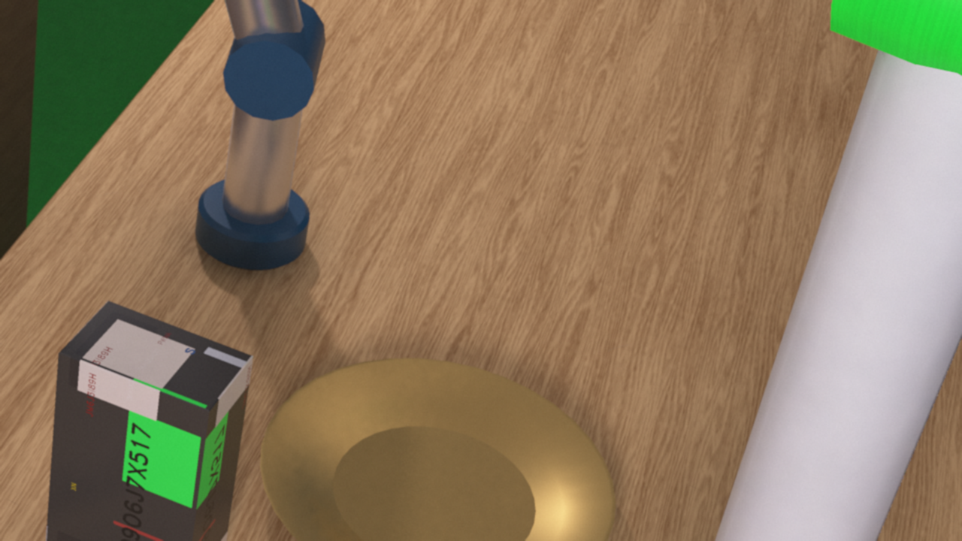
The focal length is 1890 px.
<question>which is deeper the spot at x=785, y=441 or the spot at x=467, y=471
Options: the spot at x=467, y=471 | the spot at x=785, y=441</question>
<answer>the spot at x=467, y=471</answer>
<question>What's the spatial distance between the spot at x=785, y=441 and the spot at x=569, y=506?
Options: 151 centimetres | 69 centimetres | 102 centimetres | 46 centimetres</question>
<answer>46 centimetres</answer>
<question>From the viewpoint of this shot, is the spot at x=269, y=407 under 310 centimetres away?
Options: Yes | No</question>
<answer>Yes</answer>
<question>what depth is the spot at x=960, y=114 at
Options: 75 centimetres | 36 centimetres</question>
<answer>75 centimetres</answer>
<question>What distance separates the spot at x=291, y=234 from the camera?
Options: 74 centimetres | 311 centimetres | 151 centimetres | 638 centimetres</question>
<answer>151 centimetres</answer>
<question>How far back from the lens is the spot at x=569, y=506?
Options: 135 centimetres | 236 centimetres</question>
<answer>135 centimetres</answer>
